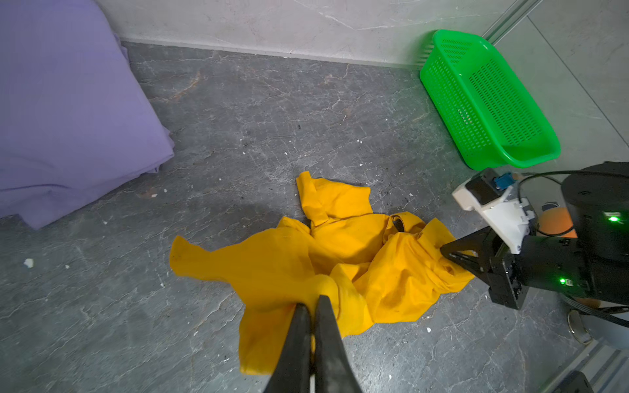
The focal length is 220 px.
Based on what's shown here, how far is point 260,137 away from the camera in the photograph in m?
0.39

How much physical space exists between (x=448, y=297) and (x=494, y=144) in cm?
30.8

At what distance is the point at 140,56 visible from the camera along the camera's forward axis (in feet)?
1.22

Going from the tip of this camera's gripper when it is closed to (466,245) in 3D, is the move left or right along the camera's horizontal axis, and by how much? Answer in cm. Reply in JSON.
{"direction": "right", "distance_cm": 20.7}

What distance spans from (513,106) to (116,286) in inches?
35.96

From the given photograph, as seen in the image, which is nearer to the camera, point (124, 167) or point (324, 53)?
point (124, 167)

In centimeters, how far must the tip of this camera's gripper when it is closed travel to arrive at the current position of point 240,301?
23.6

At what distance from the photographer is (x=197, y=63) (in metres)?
0.40

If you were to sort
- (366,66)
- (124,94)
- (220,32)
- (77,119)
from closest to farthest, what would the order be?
(77,119) → (124,94) → (220,32) → (366,66)

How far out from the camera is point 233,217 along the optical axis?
1.068 ft

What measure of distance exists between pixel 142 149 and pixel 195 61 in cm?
20.8

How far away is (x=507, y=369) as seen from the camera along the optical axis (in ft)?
1.24

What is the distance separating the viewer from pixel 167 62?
0.38 meters

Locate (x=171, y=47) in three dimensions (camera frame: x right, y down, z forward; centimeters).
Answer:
(-25.7, -23.8, 39.8)

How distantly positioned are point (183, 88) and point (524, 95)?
81.4cm

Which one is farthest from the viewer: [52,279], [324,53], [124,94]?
[324,53]

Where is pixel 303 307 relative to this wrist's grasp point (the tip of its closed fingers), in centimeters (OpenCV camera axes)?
(-0.4, -0.6, -0.8)

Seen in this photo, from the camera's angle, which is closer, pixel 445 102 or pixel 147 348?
pixel 147 348

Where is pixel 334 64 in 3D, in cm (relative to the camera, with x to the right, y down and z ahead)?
(4.9, -27.6, 52.6)

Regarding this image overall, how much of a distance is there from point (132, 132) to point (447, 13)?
703mm

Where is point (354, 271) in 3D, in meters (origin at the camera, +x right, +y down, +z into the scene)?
(0.061, 0.117, 0.330)

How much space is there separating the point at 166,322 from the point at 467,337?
0.46 metres

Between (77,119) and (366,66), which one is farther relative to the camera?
(366,66)

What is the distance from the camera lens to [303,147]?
410mm

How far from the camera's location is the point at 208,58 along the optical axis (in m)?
0.41

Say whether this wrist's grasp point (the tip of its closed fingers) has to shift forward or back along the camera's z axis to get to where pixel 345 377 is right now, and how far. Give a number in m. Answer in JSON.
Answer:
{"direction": "back", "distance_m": 0.035}

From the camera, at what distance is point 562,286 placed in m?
0.23
